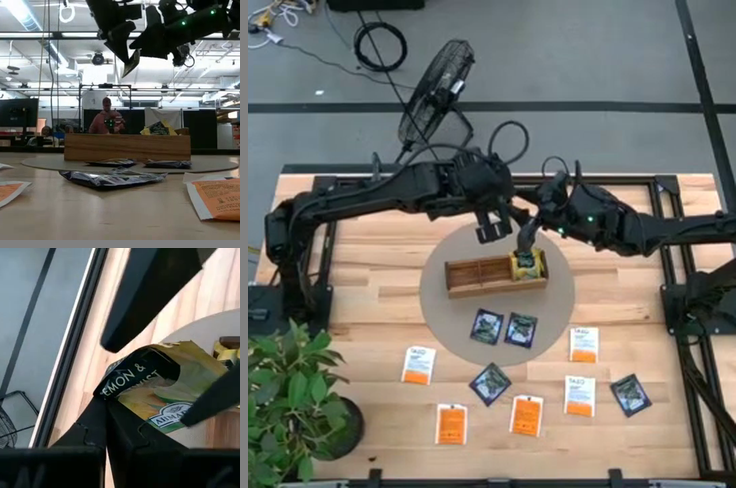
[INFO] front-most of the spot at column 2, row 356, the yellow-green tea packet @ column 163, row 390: the yellow-green tea packet @ column 163, row 390
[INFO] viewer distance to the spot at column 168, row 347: 0.10 meters
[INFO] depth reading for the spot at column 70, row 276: 1.55 meters
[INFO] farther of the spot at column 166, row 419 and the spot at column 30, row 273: the spot at column 30, row 273
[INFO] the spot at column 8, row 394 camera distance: 1.45 meters
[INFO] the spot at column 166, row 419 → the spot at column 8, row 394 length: 1.58 meters
